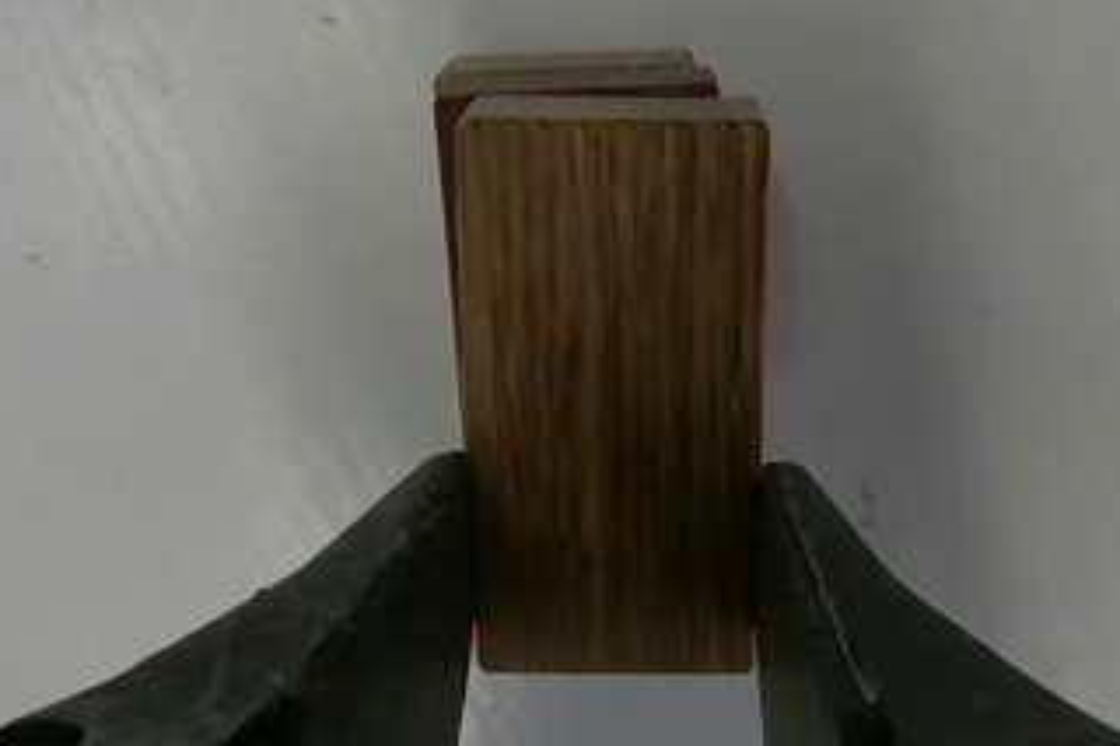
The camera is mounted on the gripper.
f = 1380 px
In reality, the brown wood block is 30mm wide.
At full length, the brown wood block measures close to 69mm.
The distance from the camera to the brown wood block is 133mm.
